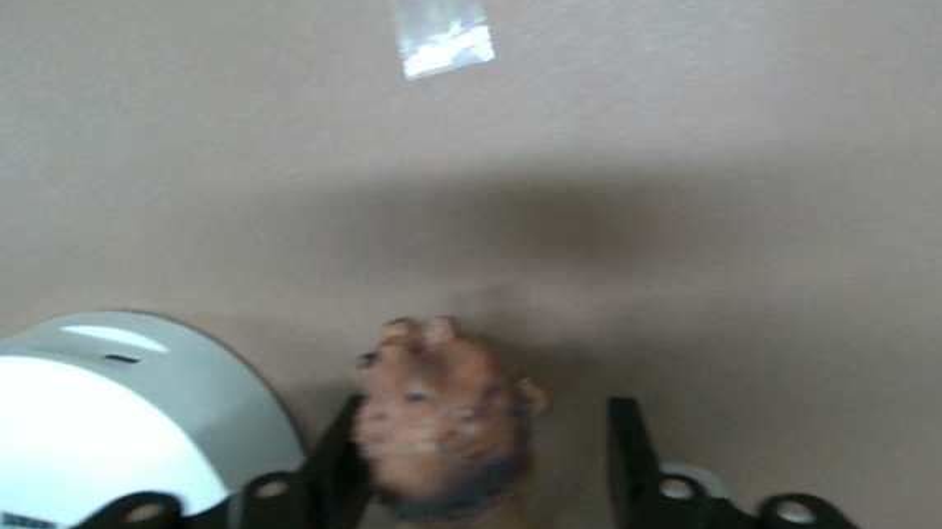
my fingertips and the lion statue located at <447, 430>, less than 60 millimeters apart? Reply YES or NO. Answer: YES.
